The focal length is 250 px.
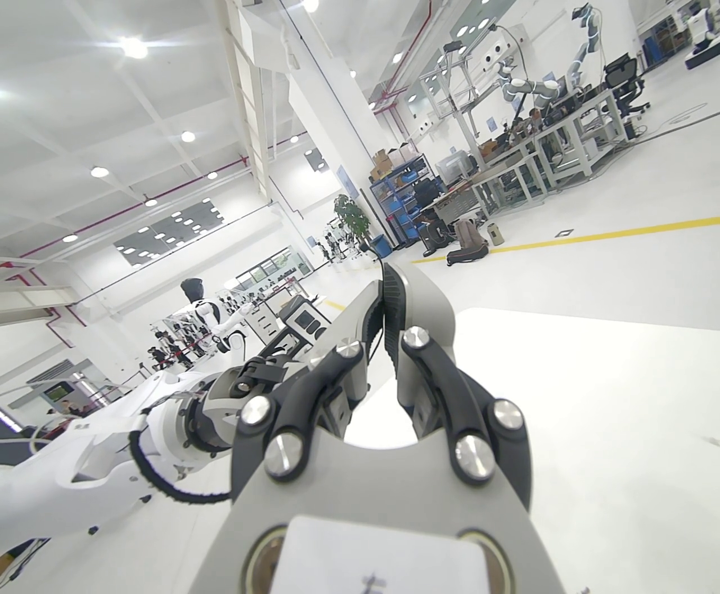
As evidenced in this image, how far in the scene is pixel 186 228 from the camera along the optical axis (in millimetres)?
6757

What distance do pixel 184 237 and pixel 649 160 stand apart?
360.52 inches

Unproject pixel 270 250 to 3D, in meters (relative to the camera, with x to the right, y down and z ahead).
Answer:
(-3.243, -0.818, 7.304)

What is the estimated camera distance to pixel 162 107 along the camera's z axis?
4.977 meters

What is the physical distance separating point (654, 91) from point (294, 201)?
26.231ft

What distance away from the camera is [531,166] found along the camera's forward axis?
3.553 meters

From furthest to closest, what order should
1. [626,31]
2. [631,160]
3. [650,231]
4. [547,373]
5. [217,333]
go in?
[626,31] → [631,160] → [217,333] → [650,231] → [547,373]

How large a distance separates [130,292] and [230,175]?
395.5cm

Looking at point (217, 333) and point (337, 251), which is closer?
point (217, 333)

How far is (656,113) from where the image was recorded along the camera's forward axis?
3807 millimetres

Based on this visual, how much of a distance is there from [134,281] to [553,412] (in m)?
8.336

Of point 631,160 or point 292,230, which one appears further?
point 292,230

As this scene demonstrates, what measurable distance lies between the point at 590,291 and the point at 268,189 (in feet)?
25.501

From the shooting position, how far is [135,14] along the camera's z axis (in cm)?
363.2

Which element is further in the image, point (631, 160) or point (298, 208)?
point (298, 208)

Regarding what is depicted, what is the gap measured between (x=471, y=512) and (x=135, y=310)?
8255 mm

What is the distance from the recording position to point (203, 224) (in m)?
6.919

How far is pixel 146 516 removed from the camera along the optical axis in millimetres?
2059

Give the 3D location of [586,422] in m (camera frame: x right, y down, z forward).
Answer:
(0.284, 0.200, 0.347)

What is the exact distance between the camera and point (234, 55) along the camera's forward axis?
4888 millimetres

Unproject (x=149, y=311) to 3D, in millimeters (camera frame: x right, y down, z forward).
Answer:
(-5549, 809, 5982)

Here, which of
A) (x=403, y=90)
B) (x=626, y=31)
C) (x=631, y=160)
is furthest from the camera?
(x=403, y=90)

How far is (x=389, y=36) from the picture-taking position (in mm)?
5404
